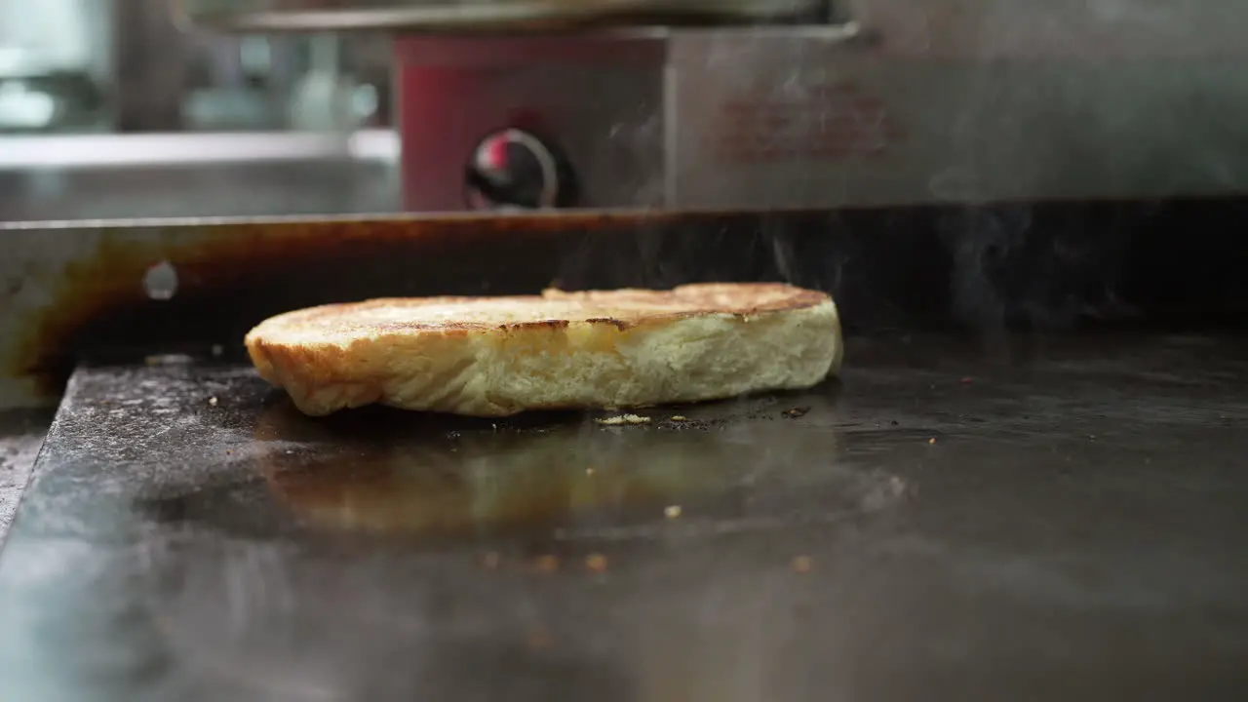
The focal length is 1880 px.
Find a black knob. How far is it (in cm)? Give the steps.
Position in the image: (517, 174)
Edge pixels: (466, 169), (570, 178)
Apparent size = √((570 − 466)² + (178 − 169)²) = 104 px
Physical size ≈ 5.0 cm
Depth = focal length × physical size / apparent size = 1880 × 5.0 / 104 = 90.4 cm
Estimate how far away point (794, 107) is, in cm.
83.7
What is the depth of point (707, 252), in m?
0.73
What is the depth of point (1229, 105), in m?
0.83
